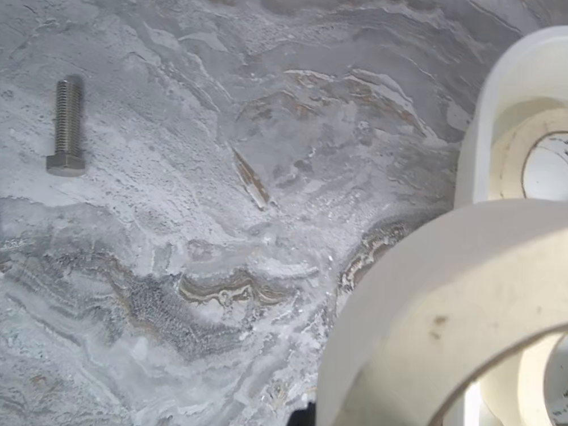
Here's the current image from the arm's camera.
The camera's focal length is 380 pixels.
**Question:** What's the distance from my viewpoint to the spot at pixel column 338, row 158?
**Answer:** 31.1 cm

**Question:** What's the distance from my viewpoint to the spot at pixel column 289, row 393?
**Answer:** 29.0 cm

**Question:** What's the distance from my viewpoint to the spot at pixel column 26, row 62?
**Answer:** 33.1 cm

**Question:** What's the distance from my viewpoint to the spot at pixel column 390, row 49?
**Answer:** 32.3 cm

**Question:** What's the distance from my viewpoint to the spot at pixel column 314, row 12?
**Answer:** 32.9 cm

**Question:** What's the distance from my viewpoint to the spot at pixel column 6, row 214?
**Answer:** 31.6 cm

